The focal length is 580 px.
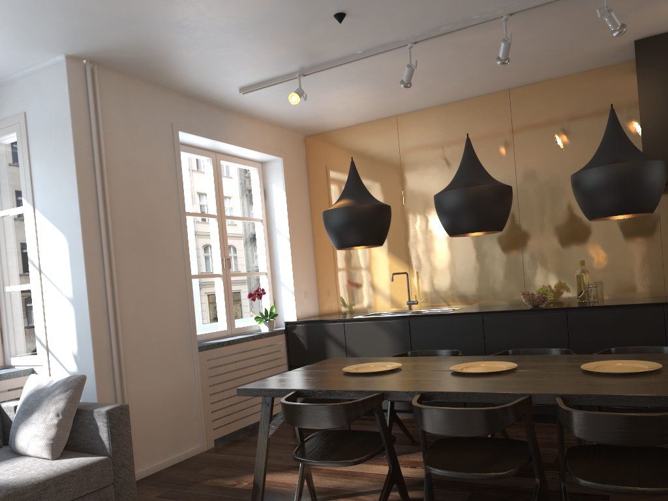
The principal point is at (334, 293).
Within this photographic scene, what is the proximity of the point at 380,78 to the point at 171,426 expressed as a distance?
3104 mm

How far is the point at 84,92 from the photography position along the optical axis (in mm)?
3739

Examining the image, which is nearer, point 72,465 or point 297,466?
point 72,465

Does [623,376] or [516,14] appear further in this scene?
[516,14]

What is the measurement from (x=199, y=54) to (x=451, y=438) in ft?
9.43

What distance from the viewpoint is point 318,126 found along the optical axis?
576 cm

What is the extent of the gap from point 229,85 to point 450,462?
3.28m

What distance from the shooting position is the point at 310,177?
611 centimetres

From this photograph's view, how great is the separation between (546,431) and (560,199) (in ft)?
6.51

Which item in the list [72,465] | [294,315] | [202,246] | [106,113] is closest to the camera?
[72,465]

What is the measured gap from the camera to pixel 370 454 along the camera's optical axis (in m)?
2.72

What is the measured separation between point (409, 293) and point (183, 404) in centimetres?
243

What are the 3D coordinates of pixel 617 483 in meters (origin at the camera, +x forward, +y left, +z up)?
(2.13, -1.05, -0.70)

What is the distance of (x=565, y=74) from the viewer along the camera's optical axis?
4813 mm

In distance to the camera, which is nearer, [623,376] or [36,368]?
[623,376]

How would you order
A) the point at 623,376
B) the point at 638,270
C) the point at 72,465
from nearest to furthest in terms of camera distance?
the point at 623,376 → the point at 72,465 → the point at 638,270

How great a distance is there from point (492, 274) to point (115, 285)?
3221 millimetres

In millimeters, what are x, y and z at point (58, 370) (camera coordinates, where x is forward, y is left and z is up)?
(3846, 1837, -513)

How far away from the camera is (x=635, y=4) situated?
3.61 meters

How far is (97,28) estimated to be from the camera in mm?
3314

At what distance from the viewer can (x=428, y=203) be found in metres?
5.49

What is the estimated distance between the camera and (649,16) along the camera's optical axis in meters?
3.81

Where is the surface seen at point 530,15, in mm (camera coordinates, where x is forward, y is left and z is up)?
(3630, -1233, 1753)
